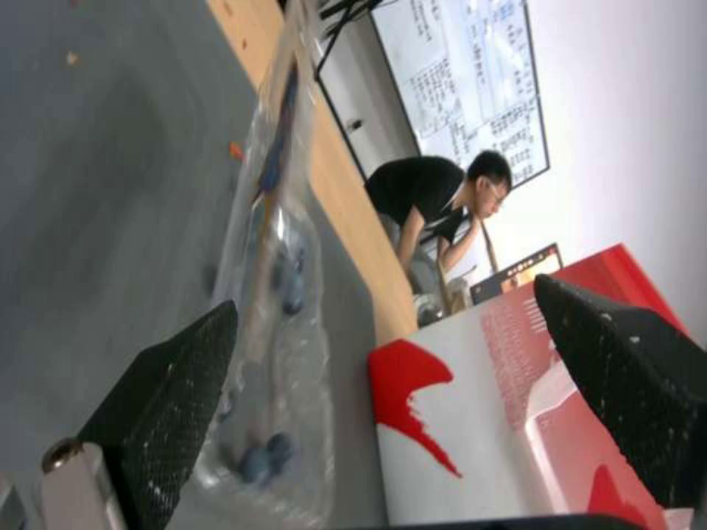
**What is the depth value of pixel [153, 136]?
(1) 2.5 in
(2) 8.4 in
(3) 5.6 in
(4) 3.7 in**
(2) 8.4 in

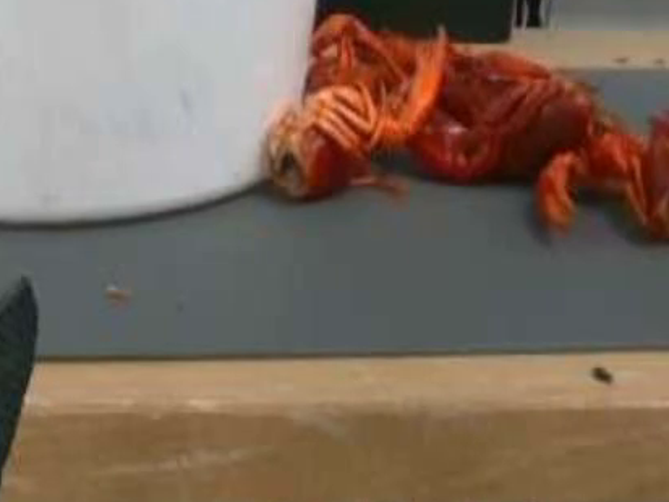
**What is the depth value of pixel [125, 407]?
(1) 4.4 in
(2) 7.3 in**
(2) 7.3 in

